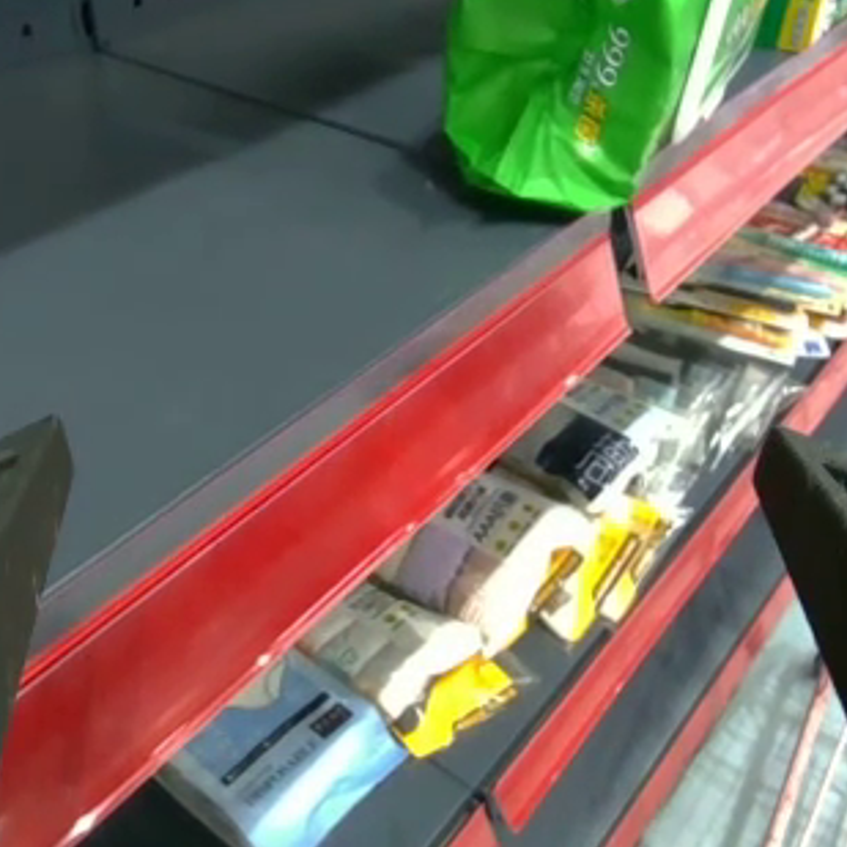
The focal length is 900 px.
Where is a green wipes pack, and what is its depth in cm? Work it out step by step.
Position in the image: (568, 56)
Edges: (448, 98), (708, 98)
Apparent span = 708 - 448 = 260 px
True span ≈ 9.0 cm
Depth = focal length · true span / apparent span = 900 · 9.0 / 260 = 31.2 cm
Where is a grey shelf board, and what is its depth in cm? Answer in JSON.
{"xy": [138, 259], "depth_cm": 30.3}
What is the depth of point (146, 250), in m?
0.307
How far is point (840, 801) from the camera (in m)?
1.083
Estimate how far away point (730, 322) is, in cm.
95.7
